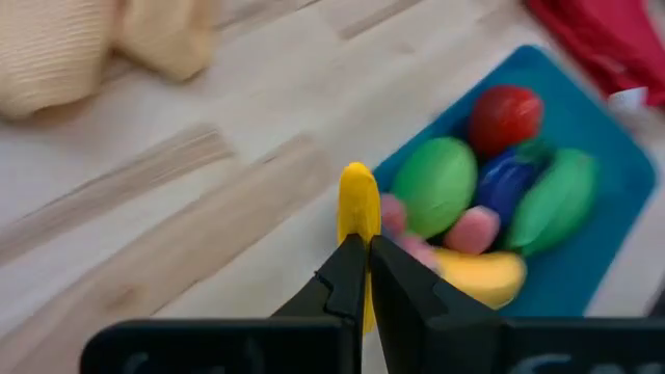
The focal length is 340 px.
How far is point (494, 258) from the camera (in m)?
0.22
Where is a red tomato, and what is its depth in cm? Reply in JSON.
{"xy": [506, 115], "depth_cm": 23.7}
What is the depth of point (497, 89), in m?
0.25
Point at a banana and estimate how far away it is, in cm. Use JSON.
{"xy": [488, 275], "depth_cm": 20.8}
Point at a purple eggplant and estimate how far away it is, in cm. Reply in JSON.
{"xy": [511, 171], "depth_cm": 23.0}
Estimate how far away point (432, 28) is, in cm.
35.2
